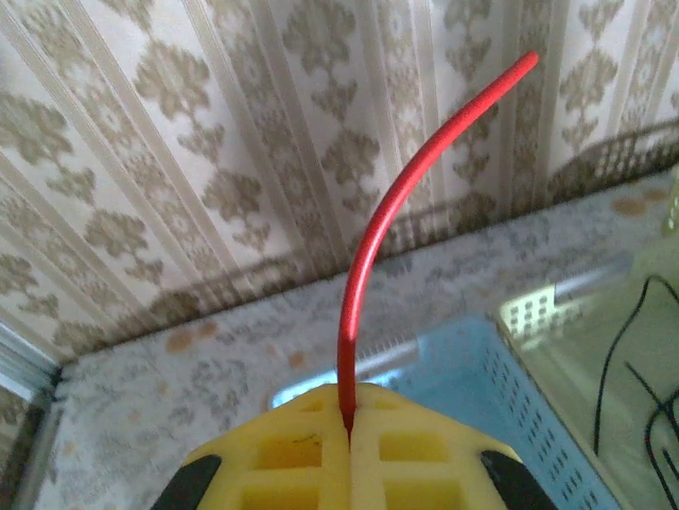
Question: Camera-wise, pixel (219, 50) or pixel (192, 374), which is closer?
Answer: Pixel (219, 50).

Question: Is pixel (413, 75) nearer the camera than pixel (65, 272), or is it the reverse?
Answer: Pixel (413, 75).

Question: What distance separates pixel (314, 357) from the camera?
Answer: 48.2 centimetres.

